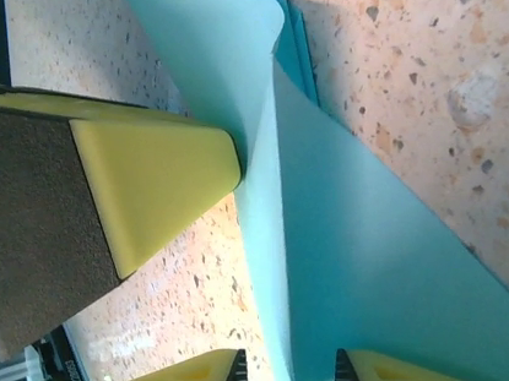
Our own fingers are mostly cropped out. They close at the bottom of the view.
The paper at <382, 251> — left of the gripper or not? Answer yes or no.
No
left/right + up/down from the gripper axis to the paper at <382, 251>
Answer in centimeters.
Right: 1.7 cm, up: 2.3 cm
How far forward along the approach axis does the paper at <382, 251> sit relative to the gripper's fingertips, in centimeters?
0.8 cm
